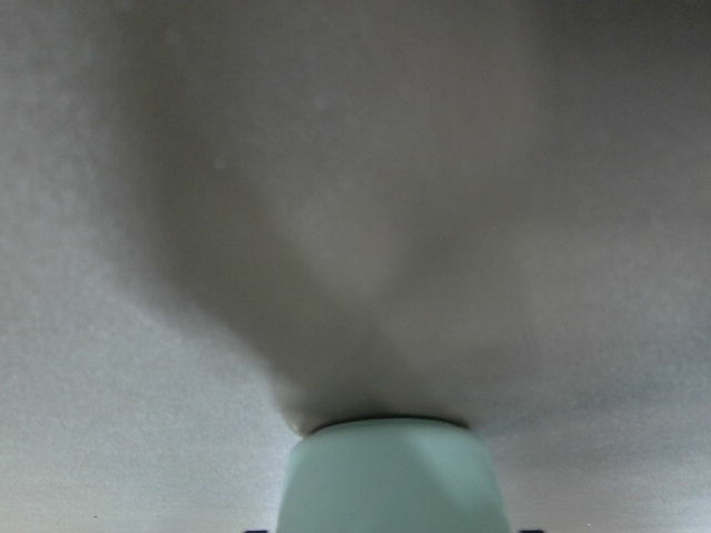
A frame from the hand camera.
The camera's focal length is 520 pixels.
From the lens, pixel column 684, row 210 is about 6.3 centimetres away.
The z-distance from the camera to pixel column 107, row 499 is 25.8 centimetres.
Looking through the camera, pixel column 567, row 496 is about 27.8 centimetres away.
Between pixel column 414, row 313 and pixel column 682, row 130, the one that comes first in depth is pixel column 682, row 130.
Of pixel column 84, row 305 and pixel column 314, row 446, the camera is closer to pixel column 84, row 305.
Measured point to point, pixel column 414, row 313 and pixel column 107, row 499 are 24.3 centimetres apart.
